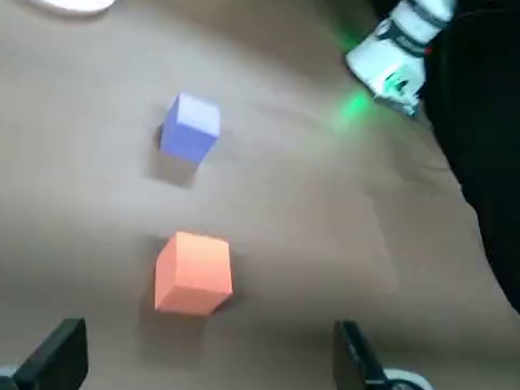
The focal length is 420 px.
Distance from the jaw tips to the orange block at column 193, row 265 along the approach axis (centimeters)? 25.8 cm.
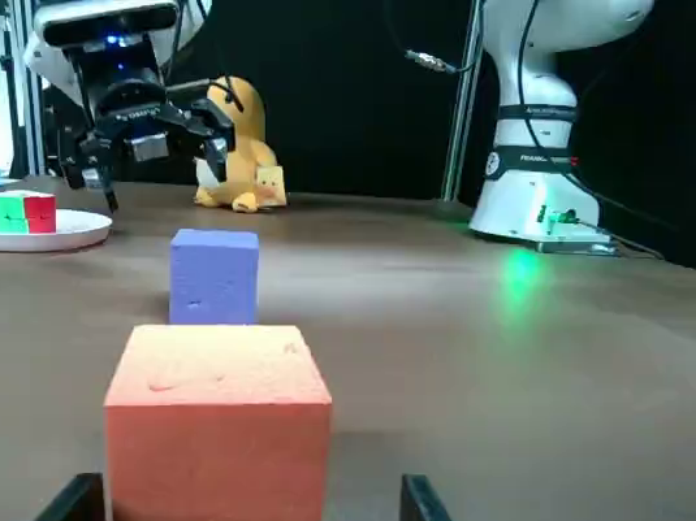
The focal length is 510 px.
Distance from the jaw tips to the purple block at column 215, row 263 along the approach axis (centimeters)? 19.5 cm.
